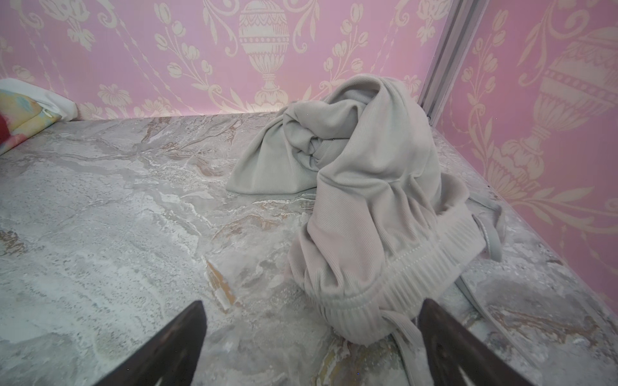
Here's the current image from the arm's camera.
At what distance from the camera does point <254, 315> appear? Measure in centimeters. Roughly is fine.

17 cm.

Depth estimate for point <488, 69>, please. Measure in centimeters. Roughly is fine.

34 cm.

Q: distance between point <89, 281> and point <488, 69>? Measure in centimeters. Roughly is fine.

55 cm.

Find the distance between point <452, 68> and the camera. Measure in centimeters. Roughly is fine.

40 cm.

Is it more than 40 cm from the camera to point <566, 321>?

No.

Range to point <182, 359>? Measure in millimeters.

76 mm.

